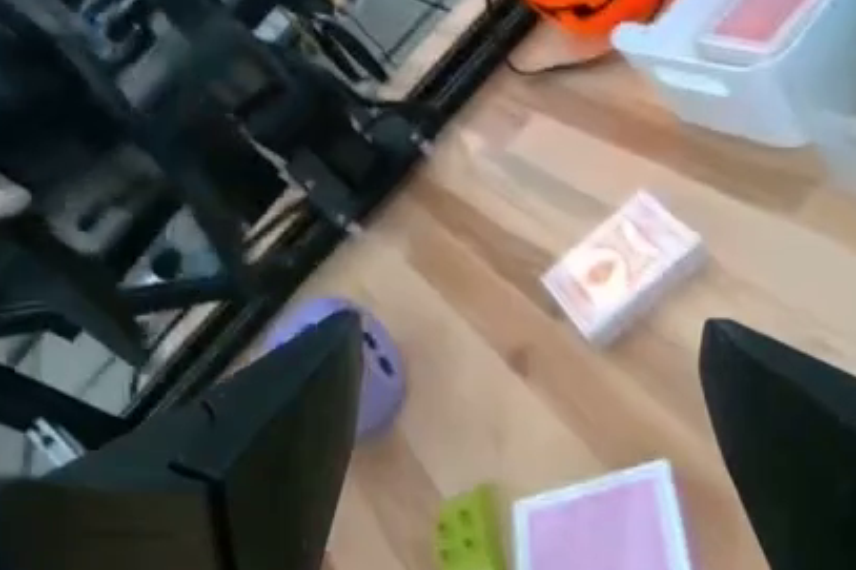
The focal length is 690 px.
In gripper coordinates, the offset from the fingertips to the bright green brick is 9 mm left, 250 mm down and 190 mm forward.
